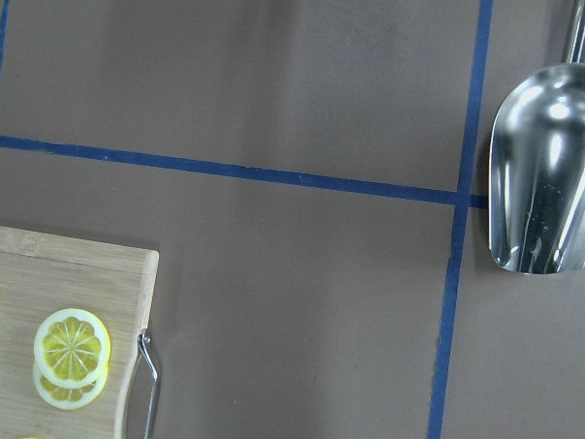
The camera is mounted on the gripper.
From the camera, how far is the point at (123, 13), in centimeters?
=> 38.0 cm from the camera.
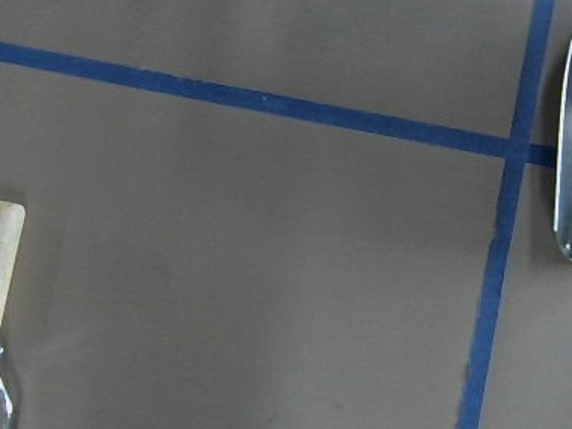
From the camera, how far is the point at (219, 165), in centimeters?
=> 34.4 cm from the camera.
